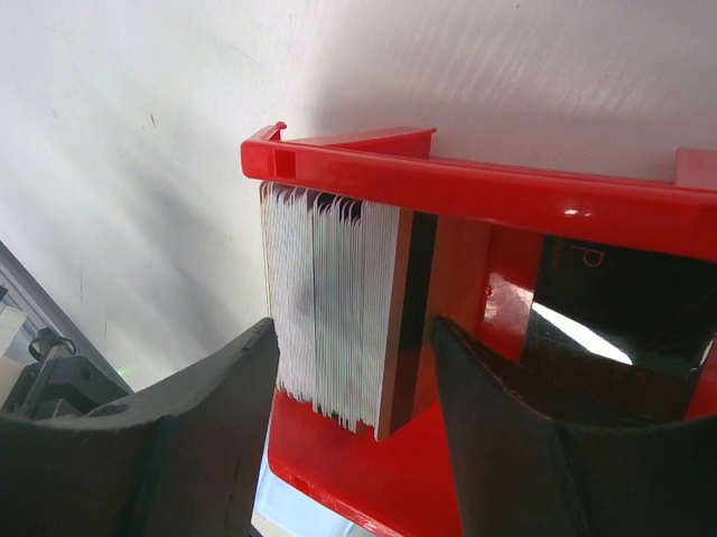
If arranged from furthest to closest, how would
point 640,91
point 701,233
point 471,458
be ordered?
point 640,91
point 471,458
point 701,233

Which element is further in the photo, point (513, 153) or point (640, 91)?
point (513, 153)

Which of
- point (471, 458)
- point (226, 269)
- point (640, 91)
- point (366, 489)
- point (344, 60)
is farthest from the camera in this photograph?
point (226, 269)

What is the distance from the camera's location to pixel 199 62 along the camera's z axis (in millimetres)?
224

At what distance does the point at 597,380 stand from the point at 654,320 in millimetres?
30

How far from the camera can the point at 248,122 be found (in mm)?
219

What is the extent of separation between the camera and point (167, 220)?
11.41 inches

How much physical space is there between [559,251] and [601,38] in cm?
6.5

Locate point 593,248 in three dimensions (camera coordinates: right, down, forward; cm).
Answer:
(7.6, -0.8, 14.1)

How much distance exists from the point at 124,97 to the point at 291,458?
0.802 feet

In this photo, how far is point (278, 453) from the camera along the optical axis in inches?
6.38

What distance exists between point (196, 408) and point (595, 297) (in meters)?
0.129

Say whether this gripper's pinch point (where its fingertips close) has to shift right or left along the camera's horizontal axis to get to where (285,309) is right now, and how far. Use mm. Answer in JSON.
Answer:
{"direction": "left", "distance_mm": 25}

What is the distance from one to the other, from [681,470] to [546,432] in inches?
0.84

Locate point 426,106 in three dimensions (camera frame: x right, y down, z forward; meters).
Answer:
(0.025, -0.063, 0.163)

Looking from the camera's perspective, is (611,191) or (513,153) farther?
(513,153)

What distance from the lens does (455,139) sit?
161mm

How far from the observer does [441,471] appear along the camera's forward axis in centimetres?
14.8

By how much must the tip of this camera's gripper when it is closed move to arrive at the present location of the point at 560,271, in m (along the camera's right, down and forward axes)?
(0.071, -0.019, 0.000)

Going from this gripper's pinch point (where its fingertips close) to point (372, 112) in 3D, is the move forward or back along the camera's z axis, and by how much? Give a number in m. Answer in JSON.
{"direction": "forward", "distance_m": 0.028}

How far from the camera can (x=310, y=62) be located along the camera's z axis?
18.6cm

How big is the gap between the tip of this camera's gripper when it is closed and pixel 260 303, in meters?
0.127

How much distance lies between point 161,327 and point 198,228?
0.379ft

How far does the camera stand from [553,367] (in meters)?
0.163

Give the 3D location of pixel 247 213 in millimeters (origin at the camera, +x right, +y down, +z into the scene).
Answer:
(-62, -34, 241)

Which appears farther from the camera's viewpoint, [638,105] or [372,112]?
[372,112]

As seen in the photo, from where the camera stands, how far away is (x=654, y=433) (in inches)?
1.65
